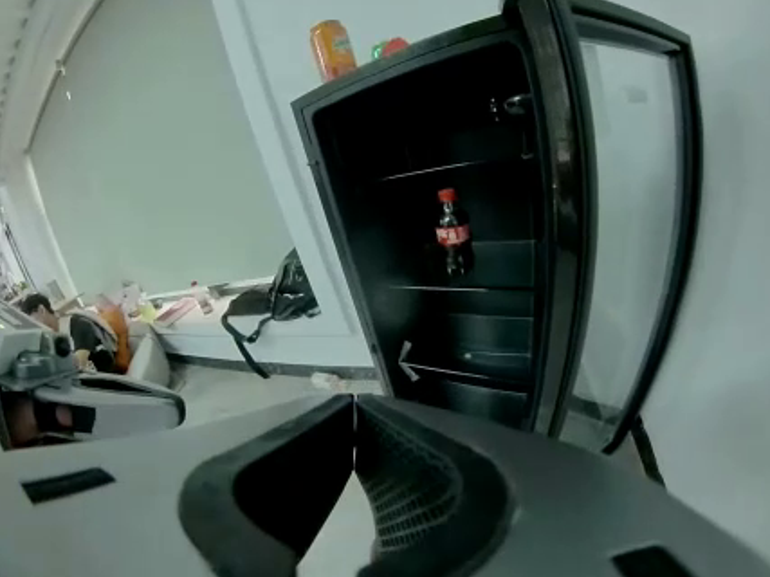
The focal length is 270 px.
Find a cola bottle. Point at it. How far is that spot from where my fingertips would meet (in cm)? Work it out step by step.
Where the fingertips would meet: at (343, 392), depth ≈ 10.7 cm
Cola bottle: at (455, 240), depth ≈ 48.2 cm
Forward = object depth - fingertip depth = 48.2 - 10.7 = 37.5 cm
Right of the fingertips ≈ 18.0 cm
Down from the fingertips ≈ -9.7 cm
Straight-line distance = √(forward² + right² + down²) = √(37.5² + 18.0² + (-9.7)²) = 42.7 cm
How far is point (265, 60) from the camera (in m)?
0.72
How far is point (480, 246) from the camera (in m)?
0.66
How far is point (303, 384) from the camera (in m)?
1.32
